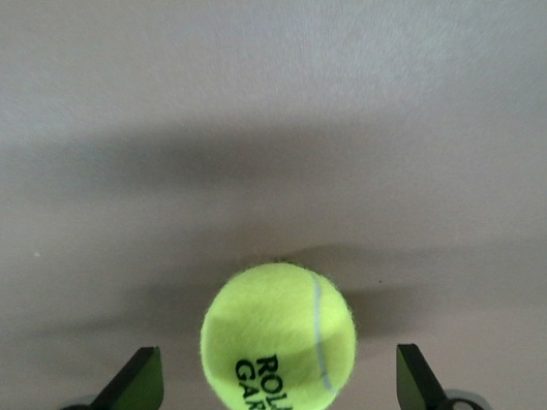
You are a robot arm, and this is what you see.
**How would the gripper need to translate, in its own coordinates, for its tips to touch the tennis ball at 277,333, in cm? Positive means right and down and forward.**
-0.1, -1.2, -0.4

